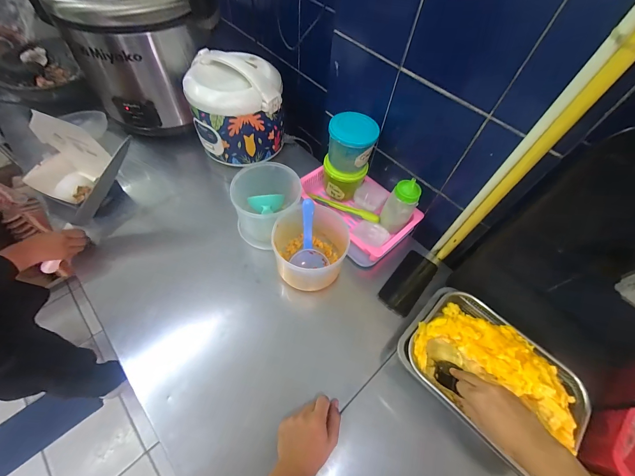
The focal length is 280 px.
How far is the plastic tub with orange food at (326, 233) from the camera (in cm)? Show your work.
Endpoints: (313, 203), (313, 291)
True size: about 20.3 cm
Apparent size = 291 - 203 = 88 px
Depth = focal length * true size / apparent size = 280 * 20.3 / 88 = 64.6 cm
